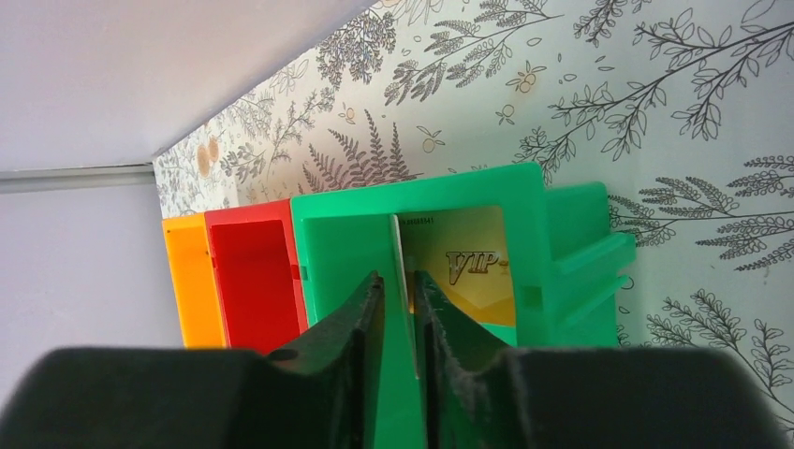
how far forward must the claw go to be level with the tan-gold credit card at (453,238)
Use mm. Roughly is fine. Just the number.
43
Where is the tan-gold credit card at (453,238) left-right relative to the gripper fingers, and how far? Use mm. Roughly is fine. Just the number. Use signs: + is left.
-27
